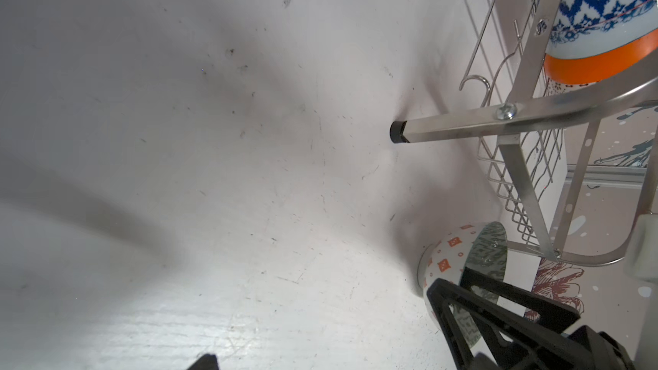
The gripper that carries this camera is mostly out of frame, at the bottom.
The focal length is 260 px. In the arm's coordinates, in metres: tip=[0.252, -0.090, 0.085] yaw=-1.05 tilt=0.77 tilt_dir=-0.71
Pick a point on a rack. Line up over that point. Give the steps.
Rack: at (528, 121)
Going straight down, the gripper lands at: (250, 289)
Error right in the image ≈ 0.116 m
Error up in the image ≈ 0.087 m
Image right, in the arm's axes = (cos(yaw), sin(yaw)) = (cos(-1.05), sin(-1.05)) = (0.498, -0.867)
Image up, in the arm's axes = (-sin(yaw), cos(yaw)) = (0.867, 0.498)
Move = error right × image right + error up × image up = 0.116 × (0.498, -0.867) + 0.087 × (0.867, 0.498) = (0.133, -0.057) m
Target = tip + move = (0.252, -0.090) + (0.133, -0.057) = (0.385, -0.147) m
Distance to move = √(0.133² + (-0.057)²) = 0.145 m
Already lined up (within 0.02 m)? 0.145 ≥ 0.02, so no
